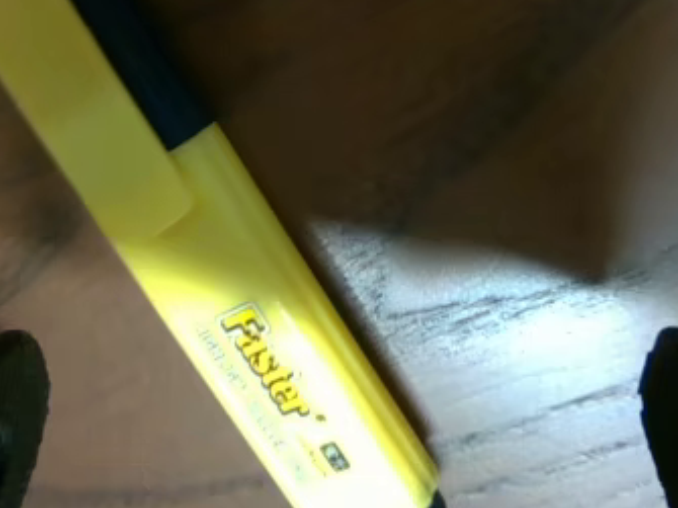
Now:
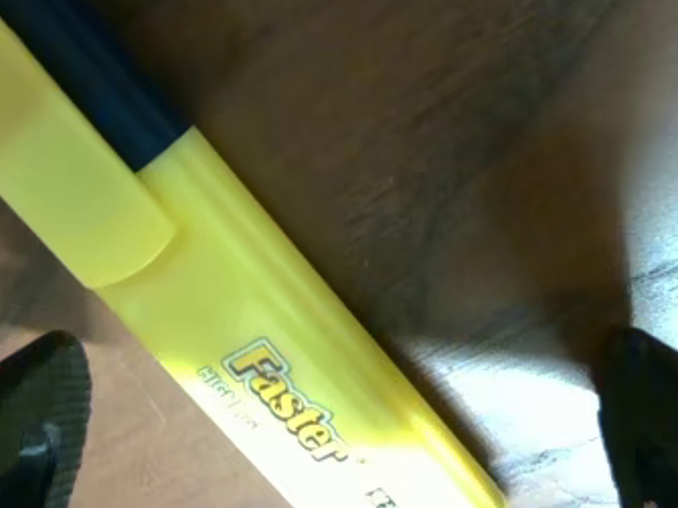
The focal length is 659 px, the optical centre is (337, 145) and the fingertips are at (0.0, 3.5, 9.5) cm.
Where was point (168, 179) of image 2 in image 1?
[192, 160]
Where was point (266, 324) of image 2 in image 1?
[255, 291]
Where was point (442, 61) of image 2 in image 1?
[421, 95]
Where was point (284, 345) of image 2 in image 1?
[268, 309]
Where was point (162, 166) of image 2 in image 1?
[189, 150]
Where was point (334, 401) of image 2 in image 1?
[303, 363]
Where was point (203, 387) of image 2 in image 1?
[196, 340]
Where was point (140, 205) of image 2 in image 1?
[168, 178]
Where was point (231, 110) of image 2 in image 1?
[245, 112]
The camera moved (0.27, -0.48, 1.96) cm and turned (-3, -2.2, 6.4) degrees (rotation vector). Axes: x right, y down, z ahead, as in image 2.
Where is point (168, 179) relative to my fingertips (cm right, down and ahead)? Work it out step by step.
In image 1: (192, 160)
Lens distortion: small
Corrected for the turn = (192, 160) rotated by (3, 2.2, -6.4) degrees = (219, 140)
Shift in x = 219 - 168 = 51 px
Pixels from centre = 219 - 337 = -118 px
Depth = (focal length * move right - pixels from centre * move ahead) / shift = (659 * 0.27 - (-118) * 1.96) / 51 = (177.93 - (-231.28)) / 51 = 409.21 / 51 = 8.0 cm
Right of the camera = (x - centre x) * depth / focal length = (168 - 337) * 8.0 / 659 = -2.1 cm
Down from the camera = (y - centre y) * depth / focal length = (179 - 145) * 8.0 / 659 = 0.4 cm
From the fingertips = (right, down, depth) - fingertips = (-2.1, 0.4, 8.0) - (0.0, 3.5, 9.5) = (-2.1, -3.1, -1.5) cm
Between the fingers? no
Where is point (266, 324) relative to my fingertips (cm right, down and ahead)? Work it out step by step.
In image 1: (255, 291)
Lens distortion: small
Corrected for the turn = (255, 291) rotated by (3, 2.2, -6.4) degrees = (296, 261)
Shift in y = 261 - 324 = -63 px
Pixels from centre = 261 - 145 = 116 px
Depth = (focal length * move down - pixels from centre * move ahead) / shift = (659 * (-0.48) - 116 * 1.96) / (-63) = (-316.32 - 227.36) / (-63) = -543.68 / (-63) = 8.6 cm
Right of the camera = (x - centre x) * depth / focal length = (266 - 337) * 8.6 / 659 = -0.9 cm
Down from the camera = (y - centre y) * depth / focal length = (324 - 145) * 8.6 / 659 = 2.3 cm
From the fingertips = (right, down, depth) - fingertips = (-0.9, 2.3, 8.6) - (0.0, 3.5, 9.5) = (-0.9, -1.2, -0.9) cm
Between the fingers? maybe
